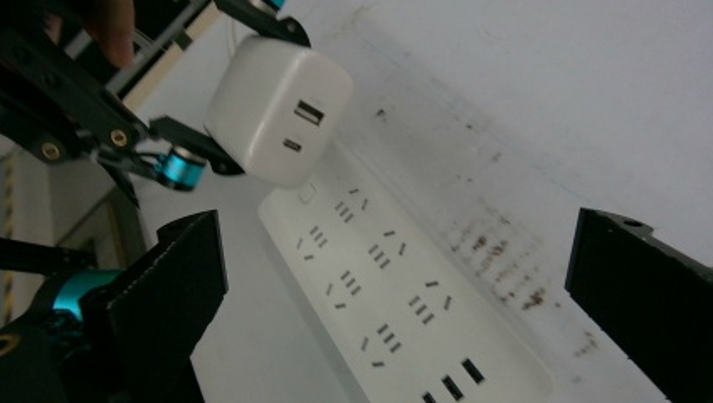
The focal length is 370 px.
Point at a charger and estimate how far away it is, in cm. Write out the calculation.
Location: (278, 109)
Opposite edges: (244, 169), (307, 47)
Size in pixels = sqrt((307 - 244)**2 + (169 - 47)**2) = 137 px
True size ~ 4.6 cm
Distance = focal length * true size / size in pixels = 370 * 4.6 / 137 = 12.4 cm
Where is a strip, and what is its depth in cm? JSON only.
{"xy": [396, 309], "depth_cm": 21.5}
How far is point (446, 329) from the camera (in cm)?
19.9
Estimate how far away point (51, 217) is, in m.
1.752
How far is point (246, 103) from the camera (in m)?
0.131
